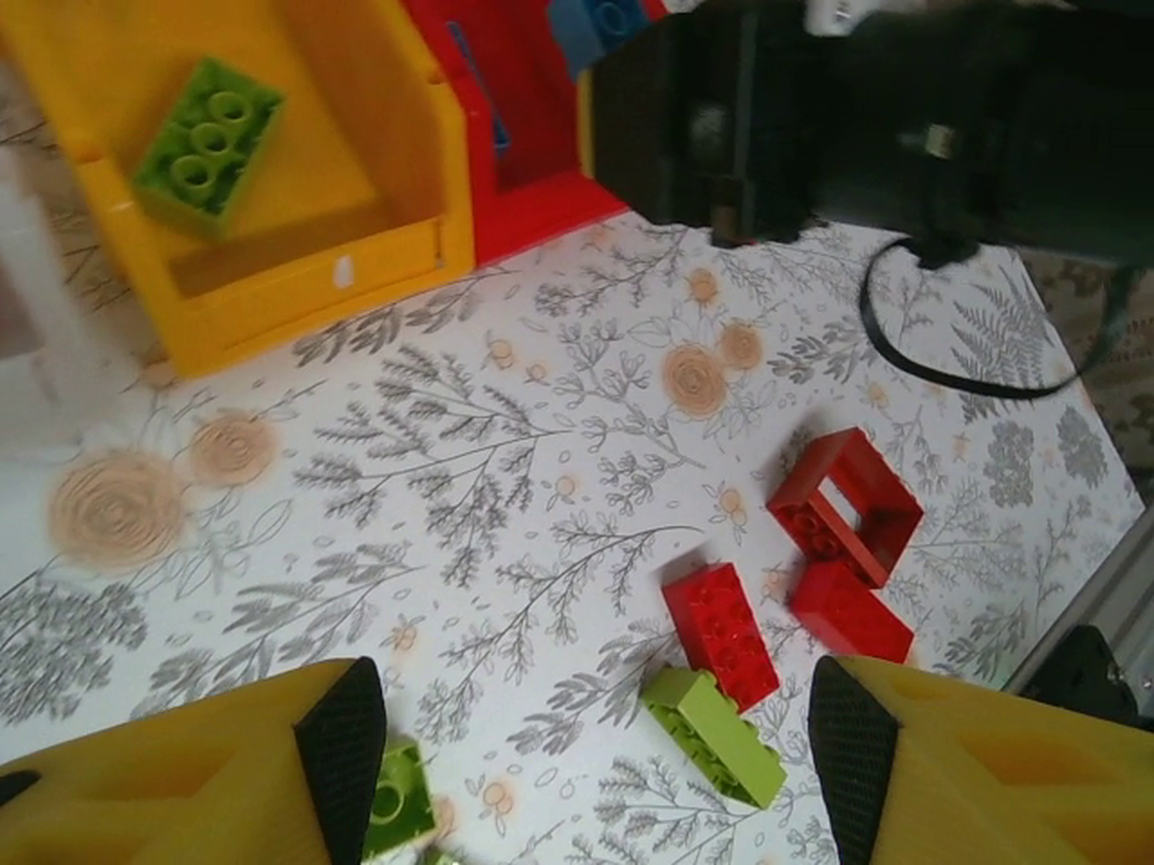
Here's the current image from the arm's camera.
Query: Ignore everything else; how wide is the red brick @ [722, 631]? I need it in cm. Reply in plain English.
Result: The estimated width of the red brick @ [722, 631] is 3.6cm.
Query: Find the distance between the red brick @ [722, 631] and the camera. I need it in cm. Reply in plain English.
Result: From the lens, the red brick @ [722, 631] is about 32.1cm away.
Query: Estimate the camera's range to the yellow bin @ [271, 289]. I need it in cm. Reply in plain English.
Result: The estimated depth of the yellow bin @ [271, 289] from the camera is 24.1cm.
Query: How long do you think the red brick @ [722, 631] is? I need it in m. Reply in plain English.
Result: At its longest, the red brick @ [722, 631] measures roughly 0.066m.
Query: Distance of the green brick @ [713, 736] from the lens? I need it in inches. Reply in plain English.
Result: The estimated depth of the green brick @ [713, 736] from the camera is 11.6in.
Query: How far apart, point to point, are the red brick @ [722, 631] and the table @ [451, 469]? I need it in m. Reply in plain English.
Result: The red brick @ [722, 631] and the table @ [451, 469] are 0.143m apart.
